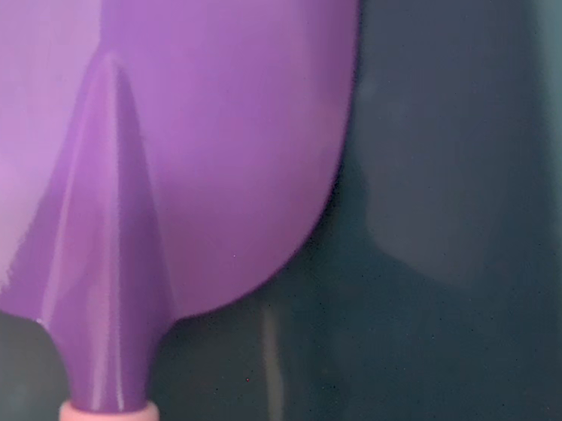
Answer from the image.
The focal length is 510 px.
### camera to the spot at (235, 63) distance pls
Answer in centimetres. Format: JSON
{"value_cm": 8.9}

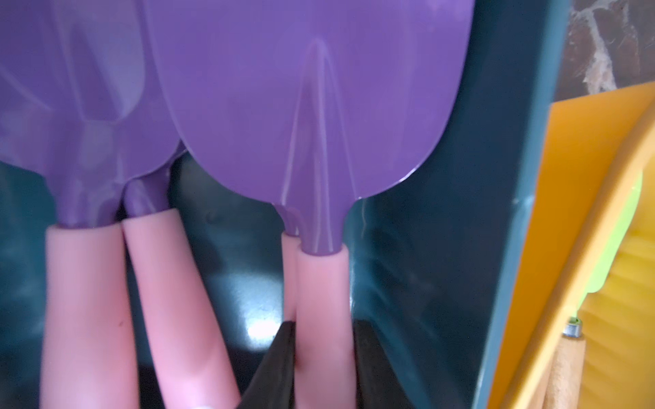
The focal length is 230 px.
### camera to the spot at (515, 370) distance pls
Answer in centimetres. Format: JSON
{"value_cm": 7.4}

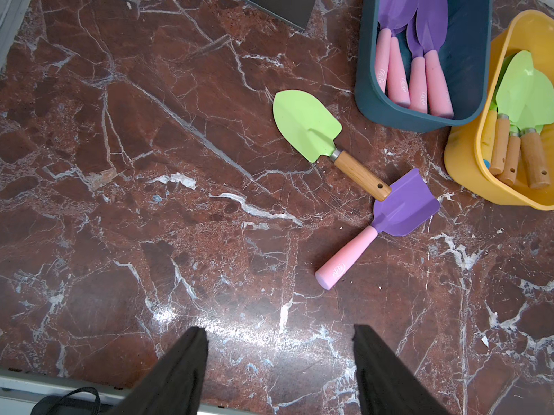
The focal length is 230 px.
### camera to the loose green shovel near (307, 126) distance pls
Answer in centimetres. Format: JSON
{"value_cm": 32.0}

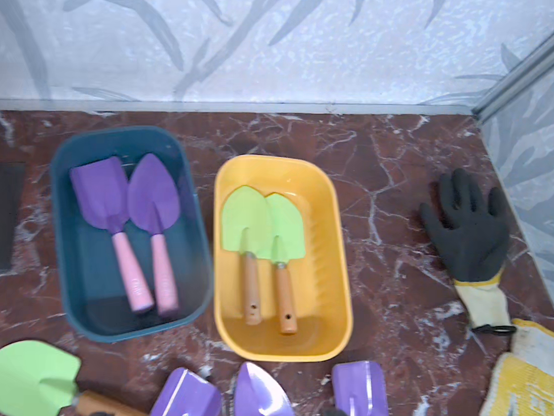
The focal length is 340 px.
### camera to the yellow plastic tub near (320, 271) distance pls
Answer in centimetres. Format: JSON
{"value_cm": 48.9}

